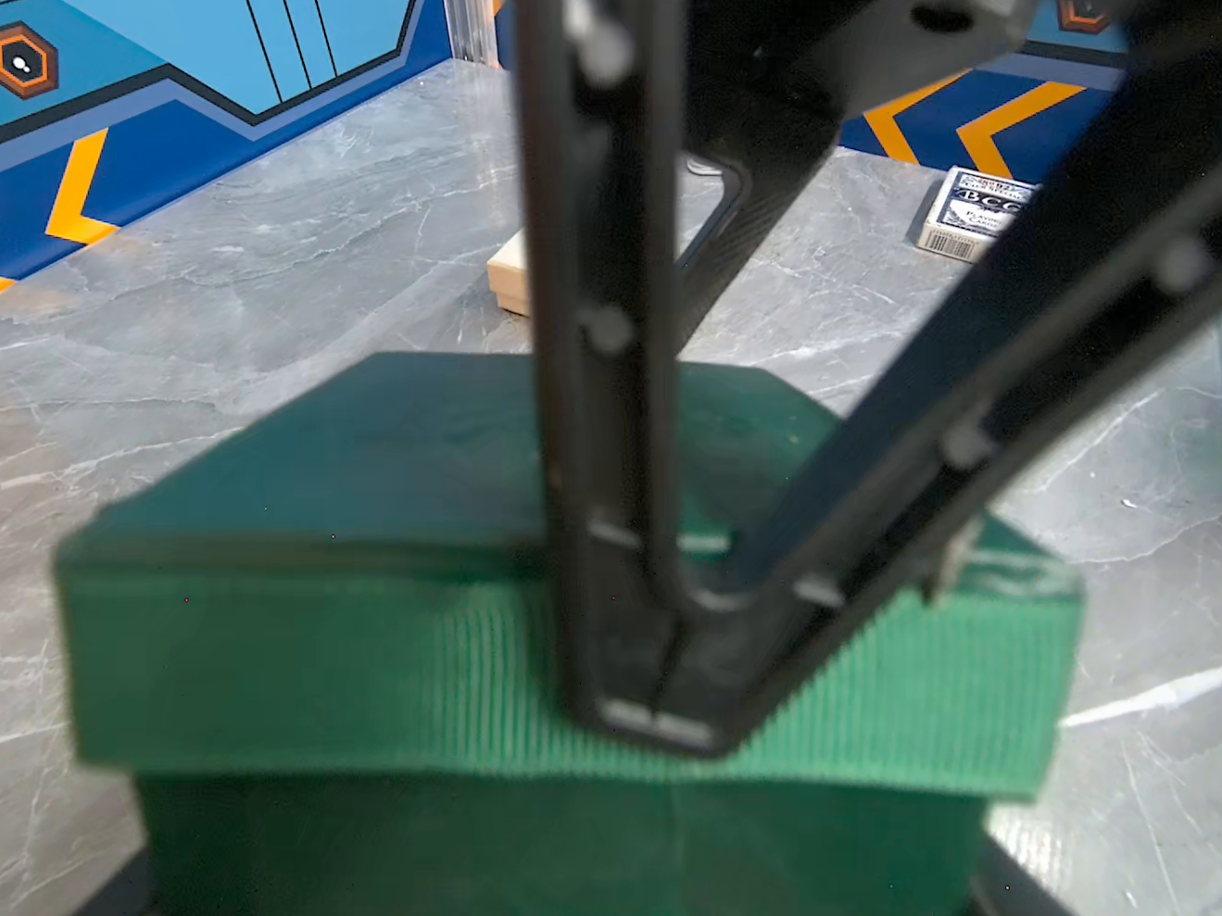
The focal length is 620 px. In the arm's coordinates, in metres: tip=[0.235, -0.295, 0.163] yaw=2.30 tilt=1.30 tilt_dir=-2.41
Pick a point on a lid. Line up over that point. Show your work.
Lid: at (376, 665)
Spot straight below the gripper: (573, 734)
Offset right in the image ≈ -0.016 m
Offset up in the image ≈ -0.013 m (as if seen from straight overhead; perspective puts the point's pixel above the landing spot)
Image right, in the arm's axes = (cos(yaw), sin(yaw)) = (cos(2.30), sin(2.30)) = (-0.666, 0.746)
Image up, in the arm's axes = (-sin(yaw), cos(yaw)) = (-0.746, -0.666)
Move = offset right × image right + offset up × image up = -0.016 × (-0.666, 0.746) + (-0.013) × (-0.746, -0.666) = (0.020, -0.003) m
Target = tip + move = (0.235, -0.295) + (0.020, -0.003) = (0.255, -0.298) m
Distance to move = √(0.020² + (-0.003)²) = 0.02022 m
Lined up before moving (within 0.02 m)? 0.02022 ≥ 0.02, so no
